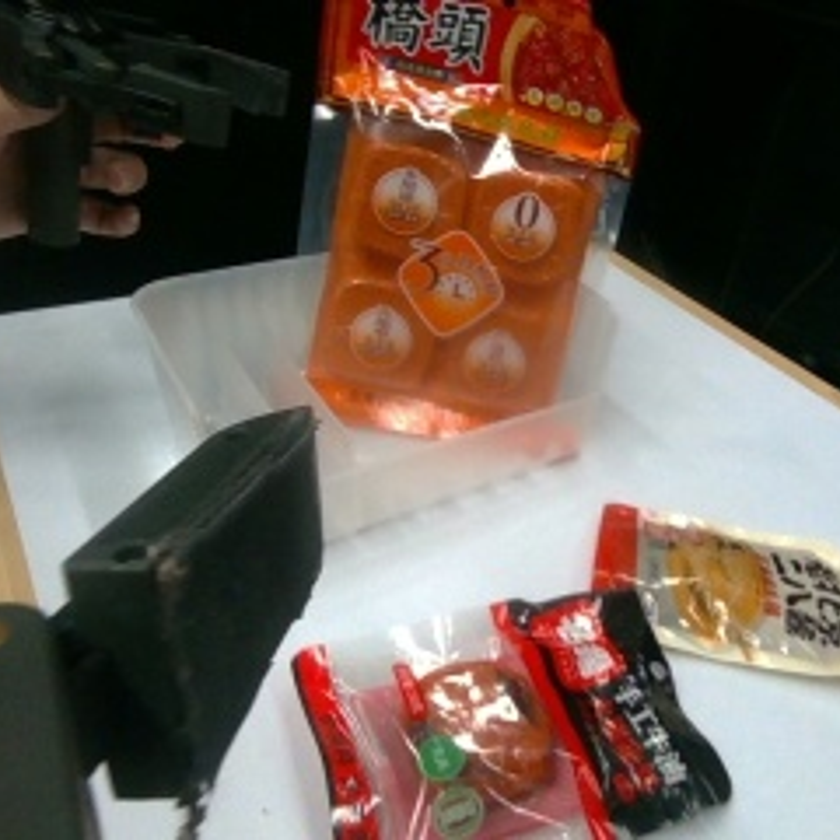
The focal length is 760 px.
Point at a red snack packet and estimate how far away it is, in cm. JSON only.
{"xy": [474, 736], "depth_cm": 28.5}
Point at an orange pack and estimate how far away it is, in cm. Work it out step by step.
Location: (453, 264)
Endpoints: (336, 211), (599, 222)
Span in pixels = √((599 - 336)² + (222 - 211)²) = 263 px
Real span ≈ 14.9 cm
Distance = focal length × real span / span in pixels = 760 × 14.9 / 263 = 43.1 cm
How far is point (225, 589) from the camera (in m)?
0.07
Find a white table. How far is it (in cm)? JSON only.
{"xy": [778, 421], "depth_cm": 53.0}
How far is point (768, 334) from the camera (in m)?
1.73
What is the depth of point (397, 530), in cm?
40.1
